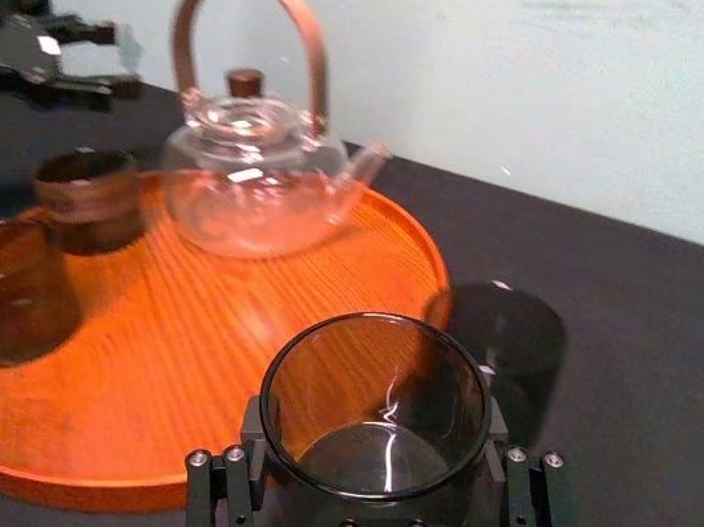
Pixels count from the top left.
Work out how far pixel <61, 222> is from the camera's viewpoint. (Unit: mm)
Depth: 365 millimetres.
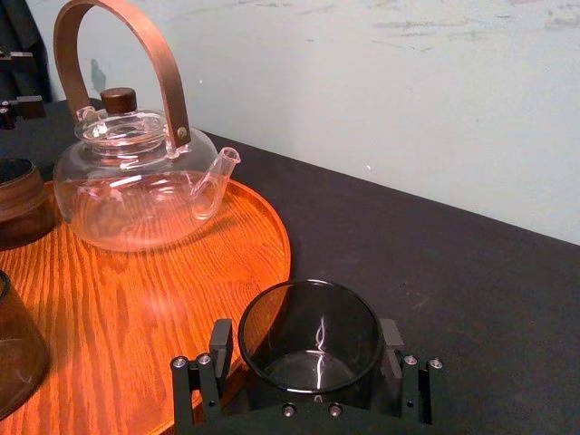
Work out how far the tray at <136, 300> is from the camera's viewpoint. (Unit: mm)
Depth: 257 millimetres.
